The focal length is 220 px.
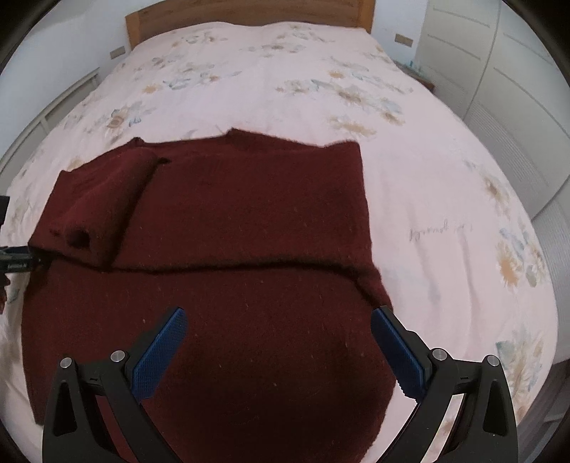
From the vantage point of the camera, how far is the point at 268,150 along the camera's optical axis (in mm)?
265

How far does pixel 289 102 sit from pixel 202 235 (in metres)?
0.332

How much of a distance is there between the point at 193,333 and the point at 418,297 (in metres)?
0.220

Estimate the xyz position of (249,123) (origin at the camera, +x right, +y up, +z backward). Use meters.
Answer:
(-0.053, 0.200, -0.325)

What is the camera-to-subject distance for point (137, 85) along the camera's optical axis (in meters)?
0.512

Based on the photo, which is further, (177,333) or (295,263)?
(295,263)

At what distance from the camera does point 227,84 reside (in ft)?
1.411

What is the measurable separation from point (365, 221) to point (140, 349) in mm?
212

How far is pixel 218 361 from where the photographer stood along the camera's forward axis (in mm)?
151

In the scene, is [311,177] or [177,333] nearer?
[177,333]

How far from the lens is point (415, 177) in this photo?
10.99 inches

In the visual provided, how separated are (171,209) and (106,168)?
161 mm

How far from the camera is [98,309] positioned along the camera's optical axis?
155 millimetres

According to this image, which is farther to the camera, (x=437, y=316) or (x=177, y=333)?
(x=437, y=316)

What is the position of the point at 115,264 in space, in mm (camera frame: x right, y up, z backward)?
(-172, -22, -180)

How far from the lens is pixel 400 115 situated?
38.5 cm

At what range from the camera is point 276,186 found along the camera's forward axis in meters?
0.227
